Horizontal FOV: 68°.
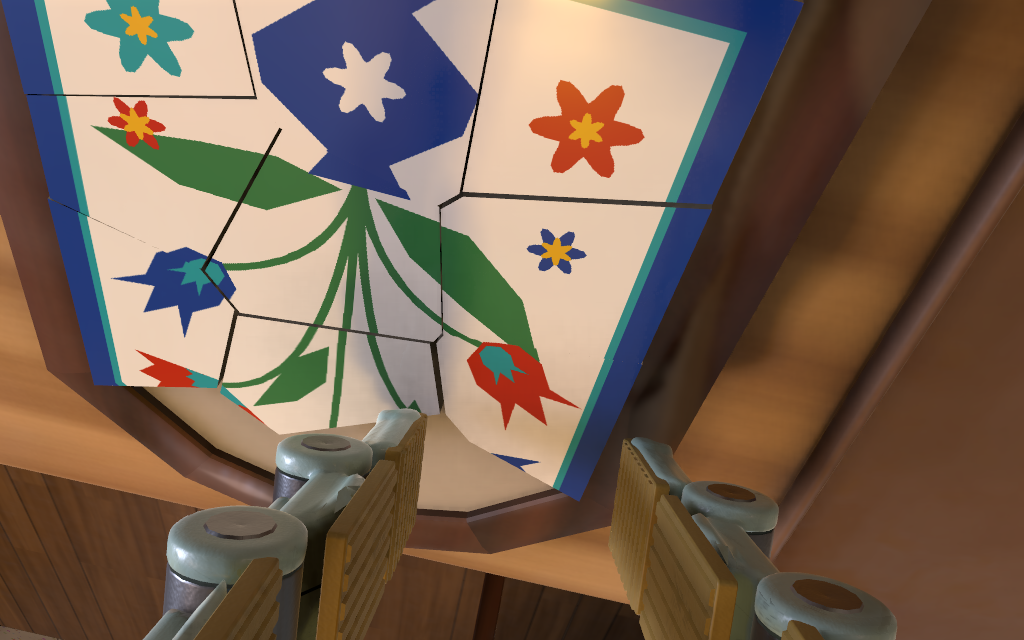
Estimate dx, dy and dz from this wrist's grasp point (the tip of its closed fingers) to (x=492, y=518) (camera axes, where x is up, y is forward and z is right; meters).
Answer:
(-0.022, 0.075, -0.009)

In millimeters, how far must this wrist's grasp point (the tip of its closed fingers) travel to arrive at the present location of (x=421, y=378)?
47

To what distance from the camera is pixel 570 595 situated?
5.712 feet

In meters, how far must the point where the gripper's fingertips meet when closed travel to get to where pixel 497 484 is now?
0.07

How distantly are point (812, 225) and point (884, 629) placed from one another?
0.11m

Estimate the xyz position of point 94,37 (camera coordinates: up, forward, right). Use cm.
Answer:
(6.0, 16.2, -8.8)

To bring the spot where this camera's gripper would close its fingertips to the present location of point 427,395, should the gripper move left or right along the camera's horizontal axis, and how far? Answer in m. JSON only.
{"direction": "left", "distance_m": 0.026}

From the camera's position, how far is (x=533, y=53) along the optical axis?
0.492 feet

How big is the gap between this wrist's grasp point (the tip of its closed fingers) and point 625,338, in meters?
0.05

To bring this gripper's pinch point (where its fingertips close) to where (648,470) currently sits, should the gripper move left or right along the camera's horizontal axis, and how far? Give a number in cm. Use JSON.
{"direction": "right", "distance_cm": 3.1}

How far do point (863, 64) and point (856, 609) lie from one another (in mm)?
101

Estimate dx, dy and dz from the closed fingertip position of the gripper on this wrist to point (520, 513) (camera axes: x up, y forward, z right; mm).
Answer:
(-19, 70, 1)

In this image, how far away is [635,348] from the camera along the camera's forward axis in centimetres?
19.6

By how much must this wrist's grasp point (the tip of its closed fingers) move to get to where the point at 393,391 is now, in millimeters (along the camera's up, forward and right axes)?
(27, 27, -36)

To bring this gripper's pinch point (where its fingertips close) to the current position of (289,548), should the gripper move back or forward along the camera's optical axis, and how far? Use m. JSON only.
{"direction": "back", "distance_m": 0.077}

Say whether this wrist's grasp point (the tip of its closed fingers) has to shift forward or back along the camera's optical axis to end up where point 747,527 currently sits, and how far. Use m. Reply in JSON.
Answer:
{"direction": "back", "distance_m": 0.032}

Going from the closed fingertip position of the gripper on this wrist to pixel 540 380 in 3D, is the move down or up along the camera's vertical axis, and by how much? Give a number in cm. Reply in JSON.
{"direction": "up", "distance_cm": 3.2}

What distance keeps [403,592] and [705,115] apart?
1858mm

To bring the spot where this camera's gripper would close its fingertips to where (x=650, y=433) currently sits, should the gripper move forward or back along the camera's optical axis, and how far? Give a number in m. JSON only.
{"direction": "forward", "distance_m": 0.034}

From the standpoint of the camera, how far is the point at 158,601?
208.5 centimetres
